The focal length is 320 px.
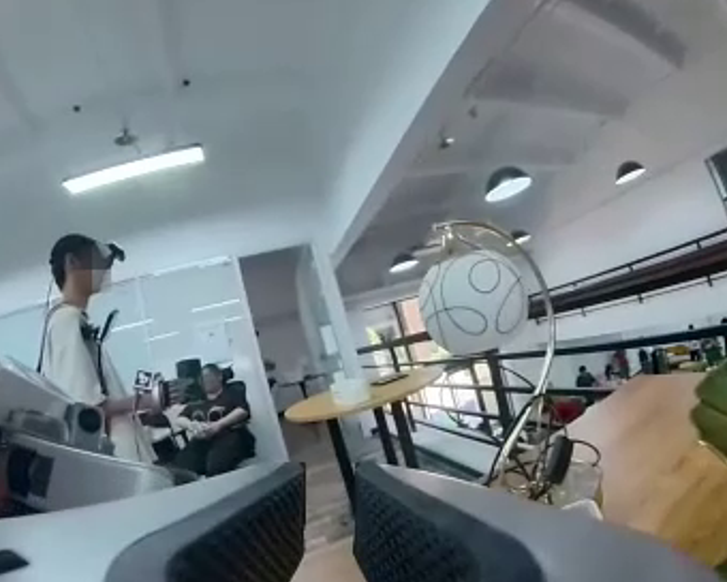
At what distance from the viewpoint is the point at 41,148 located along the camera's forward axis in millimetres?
2260

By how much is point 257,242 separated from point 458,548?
12.210ft

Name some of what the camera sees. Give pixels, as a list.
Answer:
- table [683, 480]

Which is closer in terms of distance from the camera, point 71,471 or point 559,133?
point 71,471

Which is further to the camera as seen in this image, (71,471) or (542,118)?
(542,118)

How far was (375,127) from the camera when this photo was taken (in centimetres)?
227.1

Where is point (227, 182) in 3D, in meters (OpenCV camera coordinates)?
(-1.569, -1.289, 3.512)

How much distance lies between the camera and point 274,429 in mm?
3202

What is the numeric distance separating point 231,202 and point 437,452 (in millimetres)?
3291

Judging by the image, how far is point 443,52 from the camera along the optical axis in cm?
141.4

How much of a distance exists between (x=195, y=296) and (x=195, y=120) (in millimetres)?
1893

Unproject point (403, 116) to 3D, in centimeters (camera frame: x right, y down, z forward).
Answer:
(26.0, -108.1, 190.1)

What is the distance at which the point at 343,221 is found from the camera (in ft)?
10.858

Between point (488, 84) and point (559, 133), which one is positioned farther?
point (559, 133)

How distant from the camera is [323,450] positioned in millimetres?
3318

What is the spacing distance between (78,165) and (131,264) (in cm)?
128.5

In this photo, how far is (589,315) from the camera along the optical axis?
17.165ft

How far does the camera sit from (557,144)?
4686 millimetres
